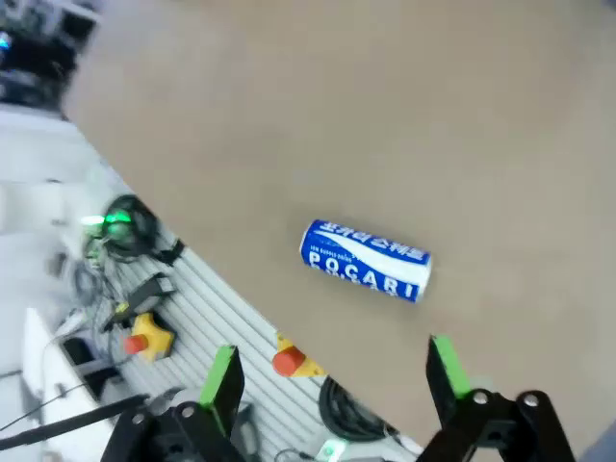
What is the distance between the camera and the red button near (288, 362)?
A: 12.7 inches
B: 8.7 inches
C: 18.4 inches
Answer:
C
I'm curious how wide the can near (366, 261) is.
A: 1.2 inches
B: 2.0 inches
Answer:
B
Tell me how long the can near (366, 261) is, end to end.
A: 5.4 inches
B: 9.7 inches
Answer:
A
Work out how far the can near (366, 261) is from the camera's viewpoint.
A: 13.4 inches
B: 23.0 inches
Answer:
A
